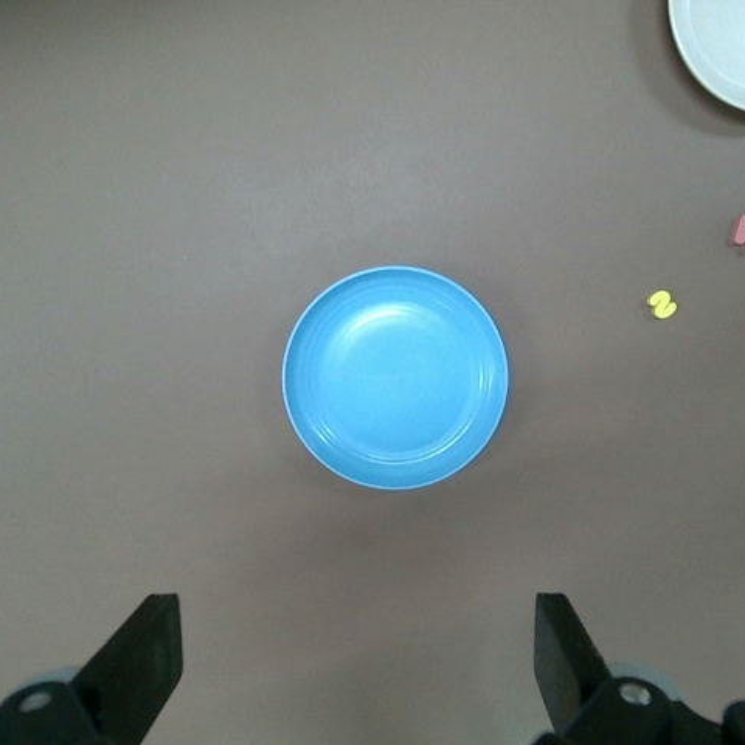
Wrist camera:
### The blue plate width in centimetres? A rough figure will do. Say it as you would aloud.
twenty centimetres

